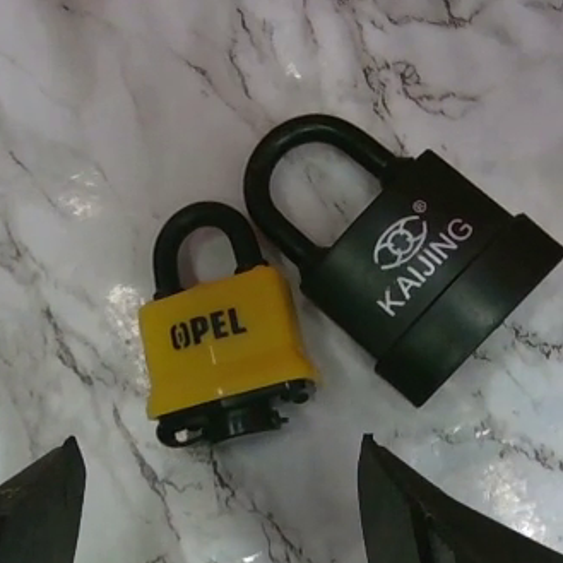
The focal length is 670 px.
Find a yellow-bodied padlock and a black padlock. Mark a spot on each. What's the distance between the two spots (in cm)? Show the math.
Yellow-bodied padlock: at (225, 337), depth: about 18.4 cm
Black padlock: at (433, 266), depth: about 17.5 cm
Difference in the image plane: about 5.8 cm
Depth difference = 18.4 - 17.5 = 0.9 cm
Distance = sqrt(difference in the image plane^2 + depth difference^2) = sqrt(5.8^2 + 0.9^2) = 5.9 cm
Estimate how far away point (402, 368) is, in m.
0.179
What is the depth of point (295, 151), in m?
0.210
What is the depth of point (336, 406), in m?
0.206
